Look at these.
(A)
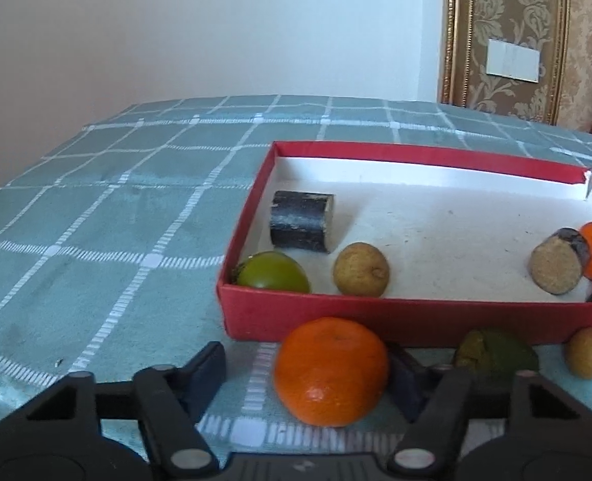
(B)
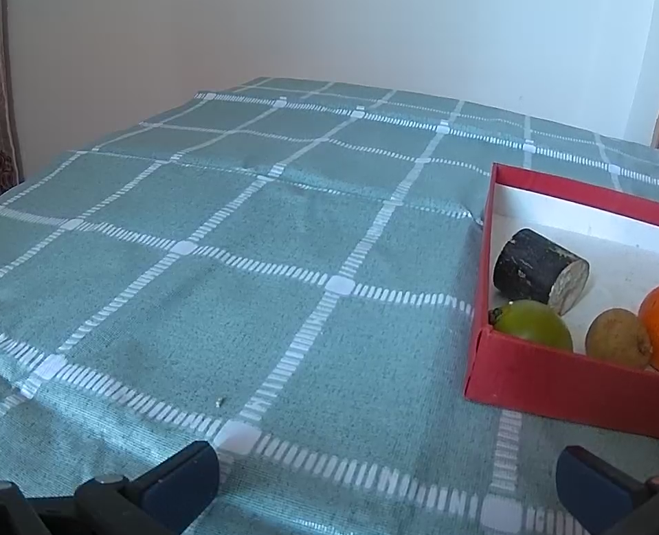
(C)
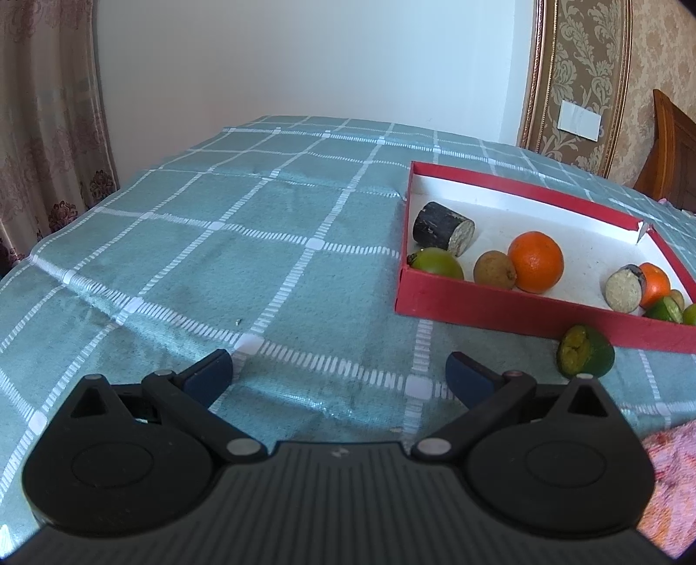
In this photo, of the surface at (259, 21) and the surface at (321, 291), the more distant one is the surface at (259, 21).
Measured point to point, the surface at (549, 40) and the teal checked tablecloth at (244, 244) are 0.882 m apart.
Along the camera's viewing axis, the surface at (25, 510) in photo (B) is 0.074 m out.
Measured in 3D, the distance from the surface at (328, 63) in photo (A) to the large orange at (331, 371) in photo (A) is 0.802 m.
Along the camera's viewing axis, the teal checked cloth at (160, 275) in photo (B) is 0.242 m out.
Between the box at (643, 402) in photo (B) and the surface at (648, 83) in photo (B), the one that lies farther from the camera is the surface at (648, 83) in photo (B).
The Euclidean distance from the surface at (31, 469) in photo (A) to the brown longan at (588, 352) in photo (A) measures 0.201 m.
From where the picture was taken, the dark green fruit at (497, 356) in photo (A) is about 0.127 m away.
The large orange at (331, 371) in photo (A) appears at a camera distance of 0.119 m.
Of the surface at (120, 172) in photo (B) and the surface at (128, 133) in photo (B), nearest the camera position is the surface at (120, 172) in photo (B).
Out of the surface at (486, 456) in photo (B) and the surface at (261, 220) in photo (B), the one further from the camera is the surface at (261, 220) in photo (B).
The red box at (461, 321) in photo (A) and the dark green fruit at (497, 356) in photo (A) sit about 0.024 m from each other.
